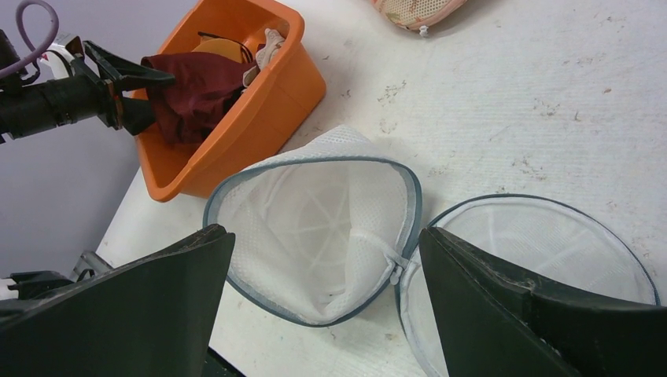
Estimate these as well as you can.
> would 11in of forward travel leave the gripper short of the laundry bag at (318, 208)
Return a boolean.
false
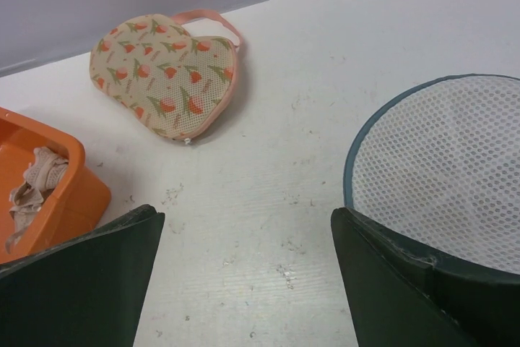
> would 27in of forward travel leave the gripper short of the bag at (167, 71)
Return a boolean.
false
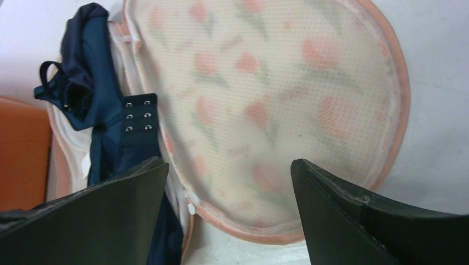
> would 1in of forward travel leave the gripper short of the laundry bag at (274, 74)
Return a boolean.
true
